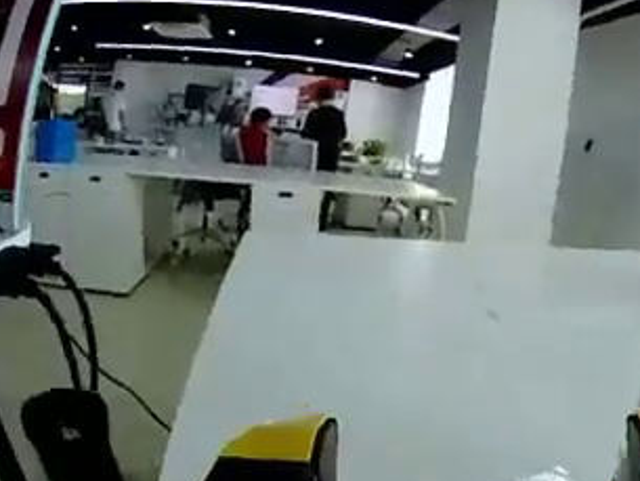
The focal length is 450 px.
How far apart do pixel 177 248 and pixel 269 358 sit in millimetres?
3218

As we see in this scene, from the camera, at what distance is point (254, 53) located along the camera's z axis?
17.053 feet

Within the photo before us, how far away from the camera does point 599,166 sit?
9.500ft

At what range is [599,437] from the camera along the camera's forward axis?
335 millimetres

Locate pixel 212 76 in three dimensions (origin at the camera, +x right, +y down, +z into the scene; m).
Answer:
(-1.454, -1.953, 5.219)

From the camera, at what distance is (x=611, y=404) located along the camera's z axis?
1.271ft

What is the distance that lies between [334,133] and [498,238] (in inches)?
73.32

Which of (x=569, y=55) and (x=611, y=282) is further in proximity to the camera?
(x=569, y=55)

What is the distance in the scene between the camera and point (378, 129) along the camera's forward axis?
5038mm

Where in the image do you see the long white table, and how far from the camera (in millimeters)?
(412, 358), 529 millimeters

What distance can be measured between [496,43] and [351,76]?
9.335 feet

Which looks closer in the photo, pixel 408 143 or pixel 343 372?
pixel 343 372

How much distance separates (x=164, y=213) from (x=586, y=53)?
367.5cm

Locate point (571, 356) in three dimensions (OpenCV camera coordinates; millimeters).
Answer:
(328, 164, 514)

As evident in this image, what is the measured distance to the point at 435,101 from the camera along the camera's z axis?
14.644ft

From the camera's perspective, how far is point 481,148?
2.622 metres

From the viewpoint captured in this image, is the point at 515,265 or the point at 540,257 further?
the point at 540,257

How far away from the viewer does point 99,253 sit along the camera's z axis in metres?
2.451
